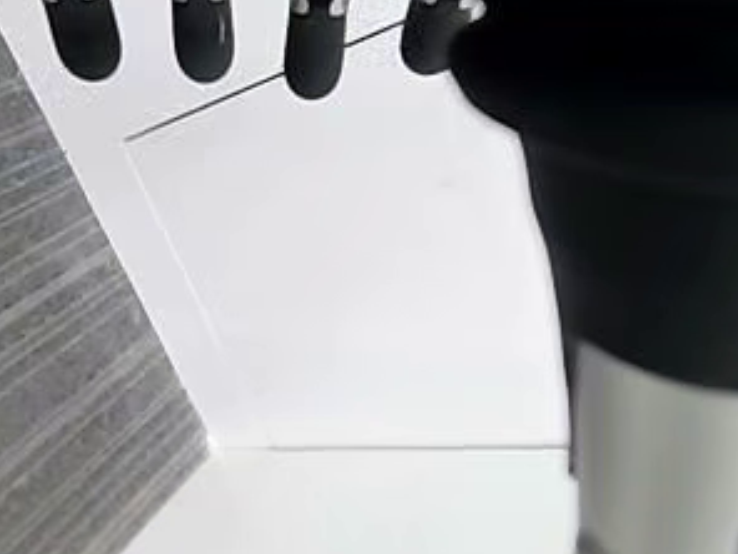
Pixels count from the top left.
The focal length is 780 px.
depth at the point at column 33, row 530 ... 0.732 m
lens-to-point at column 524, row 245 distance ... 0.638 m
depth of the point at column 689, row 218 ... 0.056 m
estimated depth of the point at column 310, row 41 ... 0.168 m
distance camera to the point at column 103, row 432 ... 0.810 m
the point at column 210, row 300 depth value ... 0.838 m
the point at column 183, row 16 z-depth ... 0.175 m
